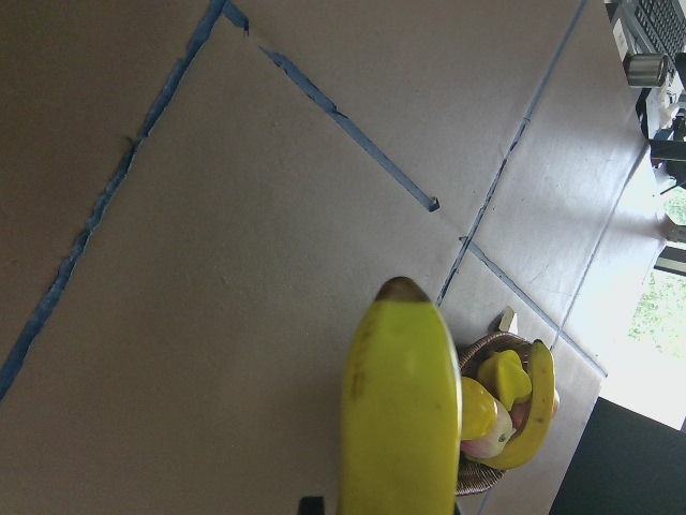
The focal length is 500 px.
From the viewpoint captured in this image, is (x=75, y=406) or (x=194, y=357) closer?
(x=75, y=406)

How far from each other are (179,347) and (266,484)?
18.7 centimetres

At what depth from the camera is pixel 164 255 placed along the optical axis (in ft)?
1.129

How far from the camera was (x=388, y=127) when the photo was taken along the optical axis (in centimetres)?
46.1

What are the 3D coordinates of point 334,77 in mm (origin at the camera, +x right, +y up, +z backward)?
(-7, 148, -404)

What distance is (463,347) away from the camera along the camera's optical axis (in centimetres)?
66.0

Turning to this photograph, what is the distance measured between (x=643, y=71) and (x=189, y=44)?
0.839 meters

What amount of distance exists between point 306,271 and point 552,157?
0.445 meters

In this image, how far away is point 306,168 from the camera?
40.8cm

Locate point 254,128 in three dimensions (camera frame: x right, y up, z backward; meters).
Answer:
(-0.065, 0.097, -0.366)

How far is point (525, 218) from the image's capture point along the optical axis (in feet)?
2.265

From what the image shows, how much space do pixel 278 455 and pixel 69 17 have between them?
38.7 centimetres

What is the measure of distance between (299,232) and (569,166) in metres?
0.508

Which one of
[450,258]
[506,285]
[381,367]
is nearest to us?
[381,367]

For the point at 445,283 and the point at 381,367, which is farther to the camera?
the point at 445,283

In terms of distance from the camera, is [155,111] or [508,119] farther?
[508,119]

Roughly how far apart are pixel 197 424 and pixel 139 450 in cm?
4.7

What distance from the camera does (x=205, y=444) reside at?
0.410m

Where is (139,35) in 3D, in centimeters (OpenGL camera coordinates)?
(-12.2, 13.4, -29.7)

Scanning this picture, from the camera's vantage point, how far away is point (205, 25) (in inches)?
12.67

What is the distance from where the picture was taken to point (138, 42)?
29.8 cm

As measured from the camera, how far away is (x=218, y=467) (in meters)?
0.427

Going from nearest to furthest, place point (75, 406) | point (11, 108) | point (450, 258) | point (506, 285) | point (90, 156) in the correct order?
1. point (11, 108)
2. point (90, 156)
3. point (75, 406)
4. point (450, 258)
5. point (506, 285)
